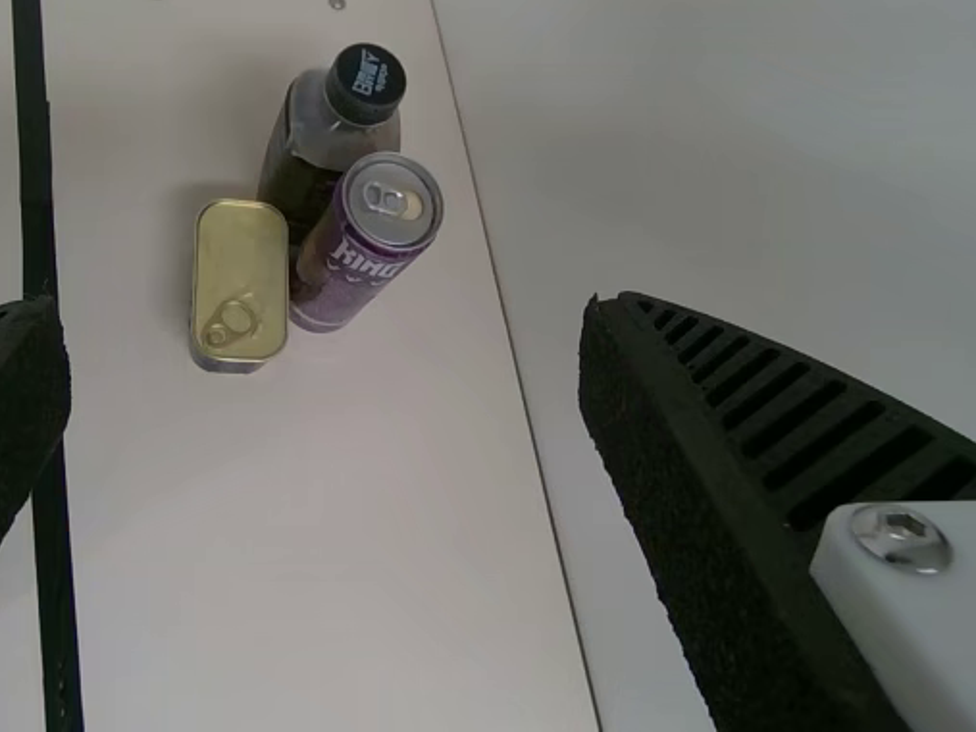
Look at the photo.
How wide do my fingers need to spread to hold the can at (x=380, y=222), in centimeters? Answer: 4.9
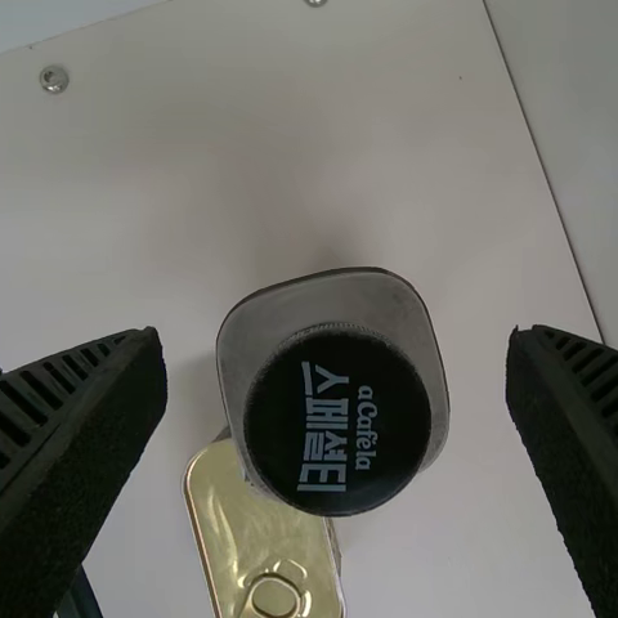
How wide do my fingers need to spread to hold the black cap, in centimeters? Answer: 3.8
